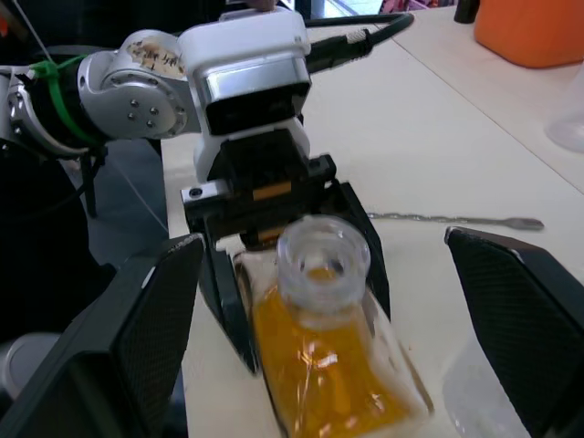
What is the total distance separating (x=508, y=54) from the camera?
0.527m

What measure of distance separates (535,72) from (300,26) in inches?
21.58

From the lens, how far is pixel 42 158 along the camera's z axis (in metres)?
0.264

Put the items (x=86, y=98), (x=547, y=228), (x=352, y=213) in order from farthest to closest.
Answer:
1. (x=547, y=228)
2. (x=86, y=98)
3. (x=352, y=213)

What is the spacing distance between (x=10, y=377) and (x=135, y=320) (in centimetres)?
40.5

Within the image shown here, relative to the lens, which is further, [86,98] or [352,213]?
[86,98]

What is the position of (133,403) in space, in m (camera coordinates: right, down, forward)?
(-0.028, 0.032, 0.061)

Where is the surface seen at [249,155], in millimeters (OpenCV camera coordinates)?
(-19, -27, 157)

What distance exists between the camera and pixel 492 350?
0.081 m

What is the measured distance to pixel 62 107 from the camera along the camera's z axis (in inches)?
9.32

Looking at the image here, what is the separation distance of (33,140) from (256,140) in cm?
19.6

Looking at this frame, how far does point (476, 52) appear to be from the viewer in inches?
22.01

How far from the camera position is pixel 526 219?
0.315 m

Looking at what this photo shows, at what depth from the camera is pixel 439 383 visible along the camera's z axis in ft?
0.710

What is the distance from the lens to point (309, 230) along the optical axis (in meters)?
0.133

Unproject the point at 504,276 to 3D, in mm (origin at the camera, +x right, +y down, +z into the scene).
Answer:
(45, 12, 76)

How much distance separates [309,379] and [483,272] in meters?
0.075

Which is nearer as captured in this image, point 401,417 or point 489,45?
point 401,417

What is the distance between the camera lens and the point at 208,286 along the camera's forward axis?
6.30 inches

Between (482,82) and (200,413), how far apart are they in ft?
1.715

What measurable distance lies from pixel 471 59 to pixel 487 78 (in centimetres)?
6.1

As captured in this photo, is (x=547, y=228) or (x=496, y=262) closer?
(x=496, y=262)

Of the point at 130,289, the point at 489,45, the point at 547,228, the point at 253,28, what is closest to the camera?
the point at 130,289
